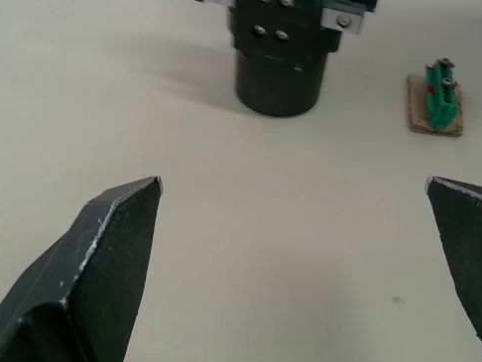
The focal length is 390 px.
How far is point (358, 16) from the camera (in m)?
0.164
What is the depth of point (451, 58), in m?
0.259
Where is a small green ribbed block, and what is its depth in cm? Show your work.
Pixel: (441, 96)
Edge pixels: (427, 95), (454, 92)
Size in the image = sqrt((454 - 427)^2 + (95 - 92)^2) = 27 px
Physical size: about 1.4 cm
Distance = focal length * physical size / size in the image = 390 * 1.4 / 27 = 20.2 cm
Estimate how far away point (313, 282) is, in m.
0.140
